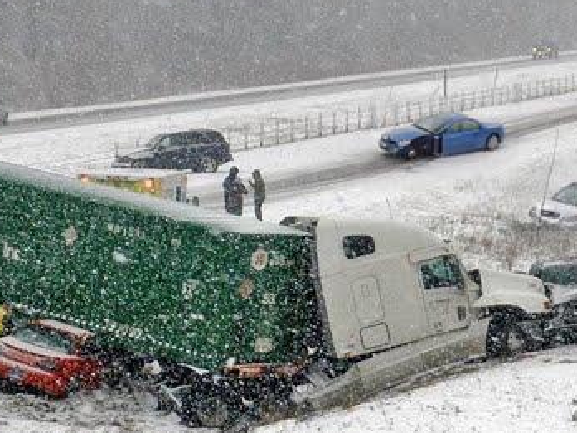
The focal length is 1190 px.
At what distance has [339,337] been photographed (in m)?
17.5

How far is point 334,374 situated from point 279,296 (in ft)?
4.99

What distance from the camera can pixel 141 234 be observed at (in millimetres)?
17953

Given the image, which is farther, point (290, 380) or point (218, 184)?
point (218, 184)

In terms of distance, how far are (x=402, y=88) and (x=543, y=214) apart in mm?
36190

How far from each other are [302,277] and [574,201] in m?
17.6

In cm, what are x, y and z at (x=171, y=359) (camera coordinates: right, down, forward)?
(-173, 211, 1772)

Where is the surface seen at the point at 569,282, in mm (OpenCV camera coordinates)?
(4895, 1151, 21079)

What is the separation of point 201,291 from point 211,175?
66.0 ft

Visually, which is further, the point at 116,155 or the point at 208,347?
the point at 116,155

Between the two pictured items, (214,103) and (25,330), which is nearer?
(25,330)

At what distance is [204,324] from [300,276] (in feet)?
5.17

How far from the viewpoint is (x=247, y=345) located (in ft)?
56.4

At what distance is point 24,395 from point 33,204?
317cm

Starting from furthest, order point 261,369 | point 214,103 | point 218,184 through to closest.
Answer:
point 214,103 → point 218,184 → point 261,369

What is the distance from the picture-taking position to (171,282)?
1764 centimetres

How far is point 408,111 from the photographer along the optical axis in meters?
56.9

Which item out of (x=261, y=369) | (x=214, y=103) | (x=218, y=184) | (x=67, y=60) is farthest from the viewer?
(x=67, y=60)

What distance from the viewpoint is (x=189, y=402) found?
57.6 ft

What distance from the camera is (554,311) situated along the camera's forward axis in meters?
20.3

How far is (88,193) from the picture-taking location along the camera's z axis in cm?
1884

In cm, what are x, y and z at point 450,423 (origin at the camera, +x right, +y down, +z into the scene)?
(207, 265, 1550)

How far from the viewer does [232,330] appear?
1716 cm
